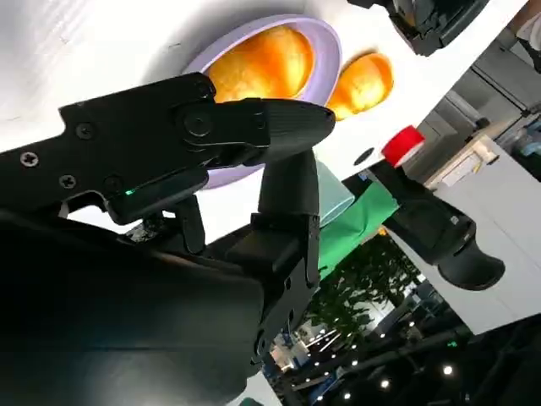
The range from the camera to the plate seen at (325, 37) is 0.28 metres.
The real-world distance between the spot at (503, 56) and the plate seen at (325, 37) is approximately 2.92 metres.
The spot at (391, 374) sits 4.55 metres from the camera.
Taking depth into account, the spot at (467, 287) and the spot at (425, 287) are 3.34 metres apart.
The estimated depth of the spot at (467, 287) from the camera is 1.50 metres.
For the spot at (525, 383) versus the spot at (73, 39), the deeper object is the spot at (525, 383).
